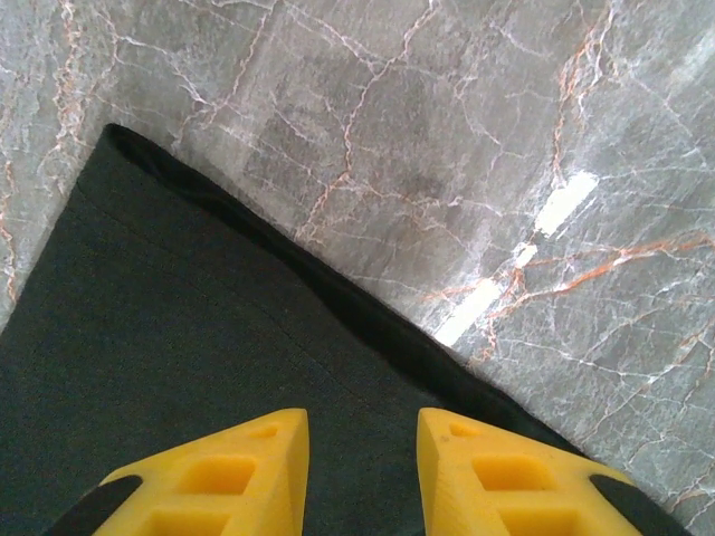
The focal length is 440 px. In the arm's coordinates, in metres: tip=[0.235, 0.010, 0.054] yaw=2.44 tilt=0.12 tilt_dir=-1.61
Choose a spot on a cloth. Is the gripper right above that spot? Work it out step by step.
Cloth: at (172, 321)
Going straight down, the gripper lands at: (373, 333)
Offset right in the picture ≈ -0.061 m
Offset up in the picture ≈ 0.004 m
Picture right, in the arm's axes = (cos(yaw), sin(yaw)) = (cos(2.44), sin(2.44)) = (-0.764, 0.645)
Picture up, in the arm's axes = (-sin(yaw), cos(yaw)) = (-0.645, -0.764)
Move = offset right × picture right + offset up × picture up = -0.061 × (-0.764, 0.645) + 0.004 × (-0.645, -0.764) = (0.044, -0.042) m
Target = tip + move = (0.235, 0.010) + (0.044, -0.042) = (0.279, -0.032) m
Length of the move = √(0.044² + (-0.042)²) = 0.061 m
Lined up (within 0.02 m)? 0.061 ≥ 0.02, so no
